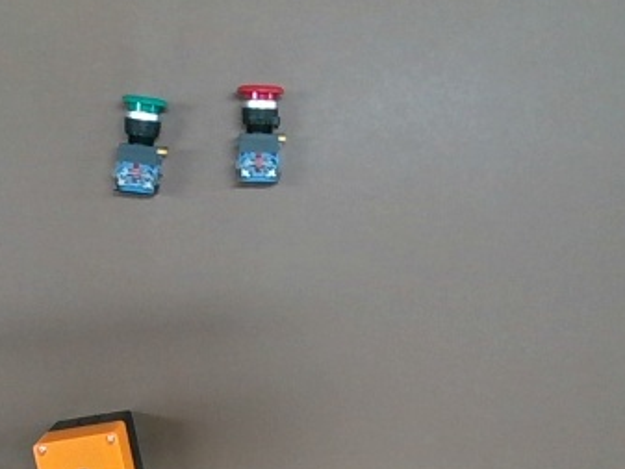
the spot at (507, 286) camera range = 63.3 cm
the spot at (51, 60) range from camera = 60.1 cm
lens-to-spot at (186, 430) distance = 62.6 cm
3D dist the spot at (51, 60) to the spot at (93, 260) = 16.9 cm
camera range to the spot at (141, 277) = 61.6 cm
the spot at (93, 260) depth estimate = 61.3 cm
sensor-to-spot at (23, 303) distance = 61.1 cm
